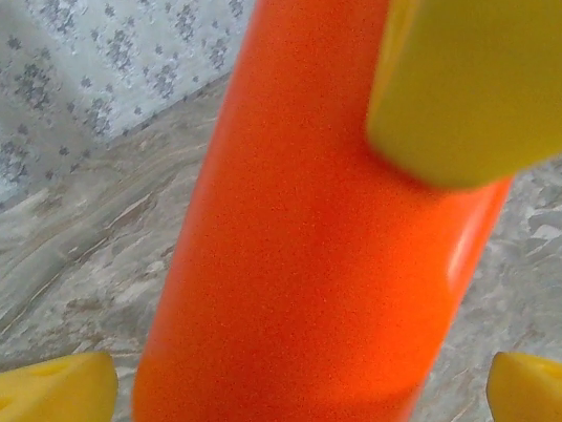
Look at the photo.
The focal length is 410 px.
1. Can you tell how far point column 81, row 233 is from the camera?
43 cm.
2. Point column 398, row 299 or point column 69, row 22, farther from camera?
Point column 69, row 22.
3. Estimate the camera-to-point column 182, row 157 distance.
52 cm.
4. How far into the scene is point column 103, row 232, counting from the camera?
43 cm.
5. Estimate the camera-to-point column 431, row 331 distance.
7 cm.
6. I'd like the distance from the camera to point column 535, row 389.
7 cm.
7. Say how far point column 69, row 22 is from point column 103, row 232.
23 cm.
